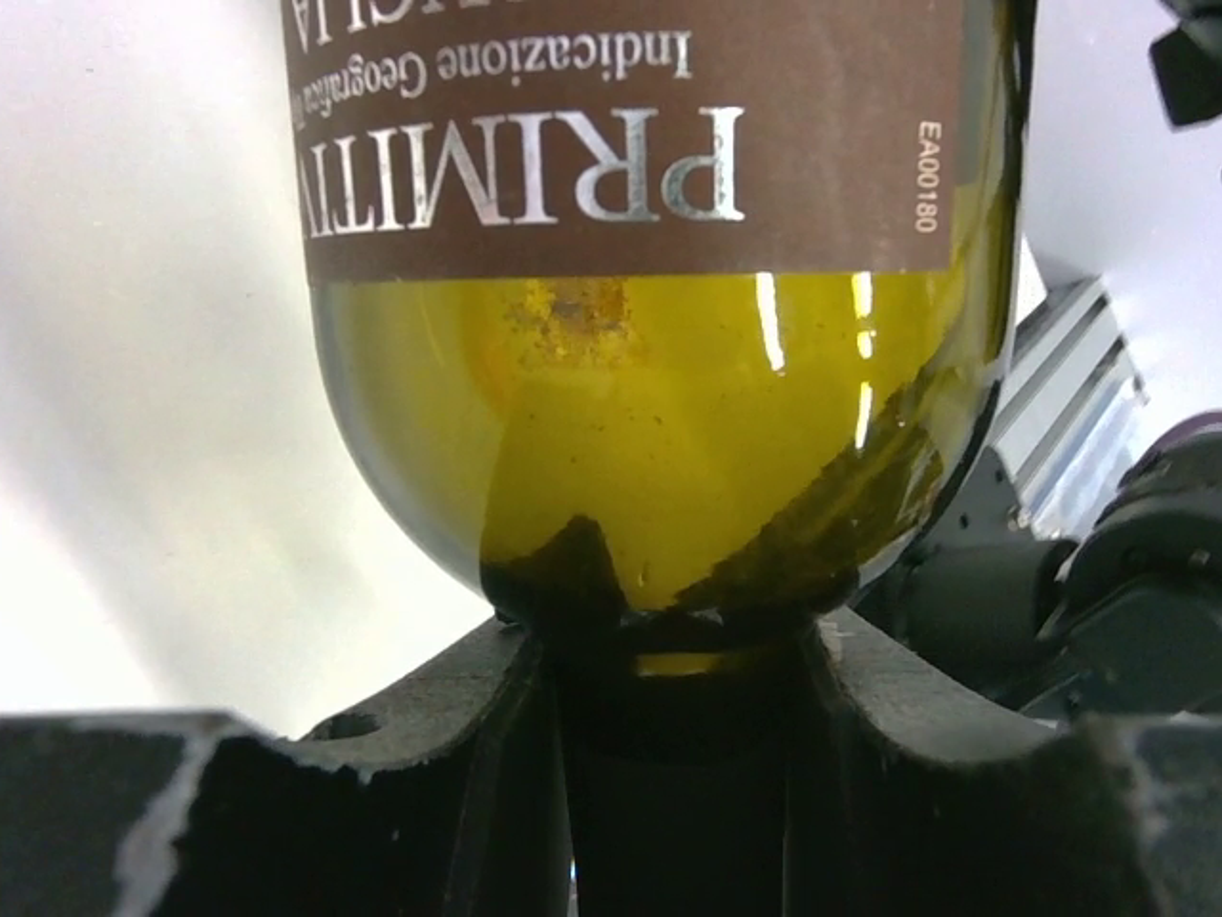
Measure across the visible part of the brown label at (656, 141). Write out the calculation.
Physical size ≈ 6.6 cm
Opposite edges: (296, 141), (953, 141)
Size in pixels = 953 - 296 = 657 px
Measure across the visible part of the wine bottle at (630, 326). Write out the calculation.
Physical size ≈ 7.7 cm
Opposite edges: (316, 326), (1007, 326)
Size in pixels = 1007 - 316 = 691 px
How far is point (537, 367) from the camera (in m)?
0.076
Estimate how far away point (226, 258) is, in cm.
18.5
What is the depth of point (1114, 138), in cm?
46.8
